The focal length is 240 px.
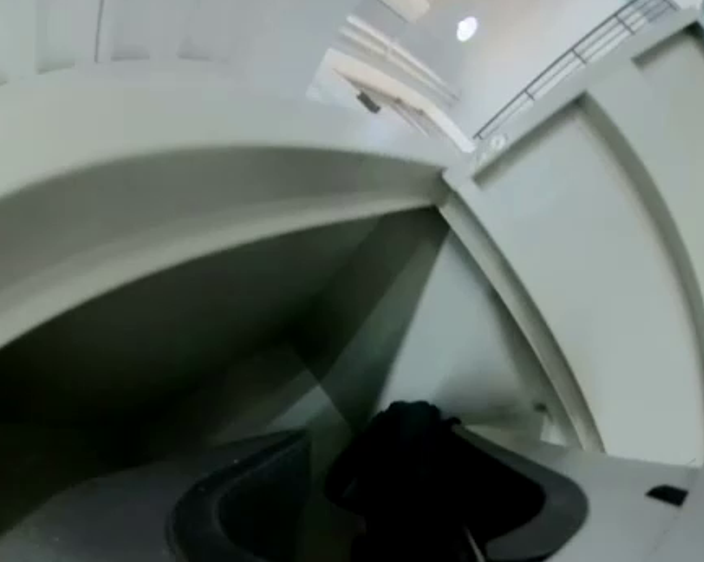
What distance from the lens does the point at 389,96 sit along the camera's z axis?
3.951 m

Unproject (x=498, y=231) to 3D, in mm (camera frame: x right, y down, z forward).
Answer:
(85, -32, 130)

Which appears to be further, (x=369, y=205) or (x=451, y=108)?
(x=451, y=108)

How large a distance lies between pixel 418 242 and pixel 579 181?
13.4 cm

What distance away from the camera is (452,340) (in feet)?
0.714

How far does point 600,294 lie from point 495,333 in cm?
9.6

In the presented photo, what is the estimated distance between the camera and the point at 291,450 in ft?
0.233

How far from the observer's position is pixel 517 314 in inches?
5.53

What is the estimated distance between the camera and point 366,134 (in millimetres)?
96

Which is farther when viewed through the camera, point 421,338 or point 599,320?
point 421,338

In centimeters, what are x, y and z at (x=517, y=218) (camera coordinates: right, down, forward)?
(10.1, -4.2, 13.2)

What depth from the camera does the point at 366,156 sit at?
3.49 inches

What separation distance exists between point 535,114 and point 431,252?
0.432 feet

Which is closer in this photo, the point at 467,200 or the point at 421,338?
the point at 467,200

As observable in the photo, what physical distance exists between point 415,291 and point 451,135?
5902 millimetres

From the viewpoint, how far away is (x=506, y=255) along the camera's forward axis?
12.6 centimetres

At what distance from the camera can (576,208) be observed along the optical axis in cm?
11.1
